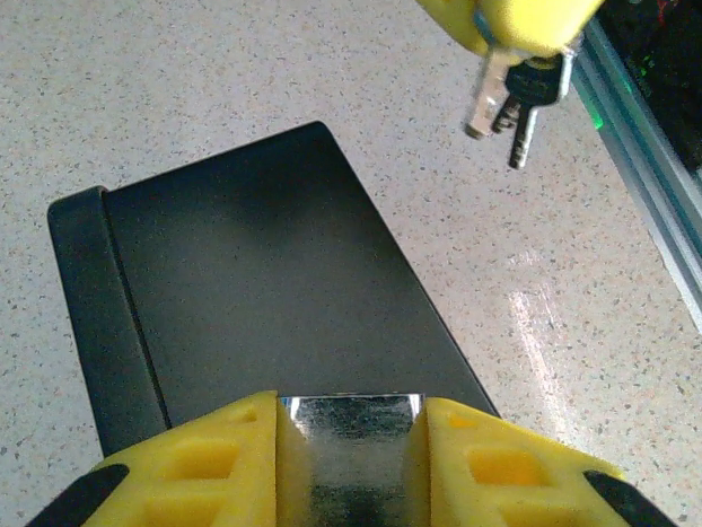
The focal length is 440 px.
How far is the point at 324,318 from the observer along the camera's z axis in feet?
0.367

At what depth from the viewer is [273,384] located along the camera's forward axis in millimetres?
106

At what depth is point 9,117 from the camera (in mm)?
363

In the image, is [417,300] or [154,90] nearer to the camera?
[417,300]

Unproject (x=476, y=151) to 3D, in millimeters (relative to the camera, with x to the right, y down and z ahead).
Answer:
(101, -90, 353)

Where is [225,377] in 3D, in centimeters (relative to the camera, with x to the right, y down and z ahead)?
(-3.0, 2.8, 10.6)

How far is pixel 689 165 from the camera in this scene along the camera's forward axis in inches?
13.72

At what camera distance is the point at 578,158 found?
35.2 cm

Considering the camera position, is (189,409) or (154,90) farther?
(154,90)

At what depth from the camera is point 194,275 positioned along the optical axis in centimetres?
11.7

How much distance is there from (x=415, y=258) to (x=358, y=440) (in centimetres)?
23.9

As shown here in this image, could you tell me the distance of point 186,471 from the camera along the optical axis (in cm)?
7.0

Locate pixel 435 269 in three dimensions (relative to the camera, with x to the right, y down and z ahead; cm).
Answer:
(5.9, 0.4, 31.0)

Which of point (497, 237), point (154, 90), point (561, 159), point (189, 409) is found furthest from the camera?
point (154, 90)

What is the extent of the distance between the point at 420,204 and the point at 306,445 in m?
0.269

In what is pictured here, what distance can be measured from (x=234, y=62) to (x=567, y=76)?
36.4cm

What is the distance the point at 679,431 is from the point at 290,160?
290 millimetres

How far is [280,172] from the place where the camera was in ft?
0.429

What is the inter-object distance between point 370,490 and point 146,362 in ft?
0.205

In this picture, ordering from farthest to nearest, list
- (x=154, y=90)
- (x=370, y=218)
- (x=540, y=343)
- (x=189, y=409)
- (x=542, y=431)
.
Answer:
(x=154, y=90), (x=540, y=343), (x=542, y=431), (x=370, y=218), (x=189, y=409)

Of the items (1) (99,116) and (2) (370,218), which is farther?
(1) (99,116)

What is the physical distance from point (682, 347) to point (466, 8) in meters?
0.305

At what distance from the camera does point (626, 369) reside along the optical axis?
0.282 m
